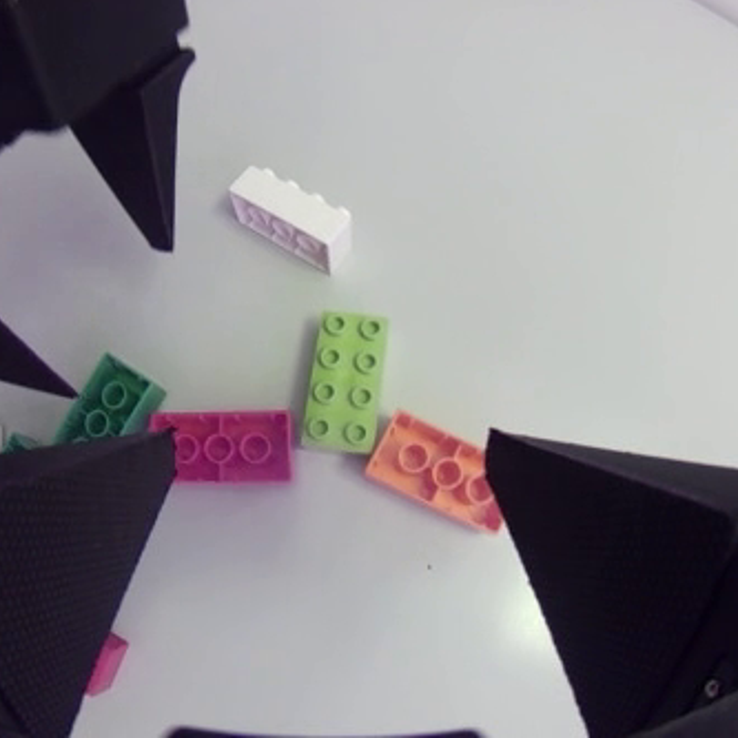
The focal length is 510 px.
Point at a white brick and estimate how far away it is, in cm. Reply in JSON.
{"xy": [291, 220], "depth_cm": 23.9}
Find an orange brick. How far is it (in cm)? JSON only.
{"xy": [428, 468], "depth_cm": 20.4}
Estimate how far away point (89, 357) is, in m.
0.247
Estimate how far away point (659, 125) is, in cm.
30.1
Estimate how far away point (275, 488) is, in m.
0.219
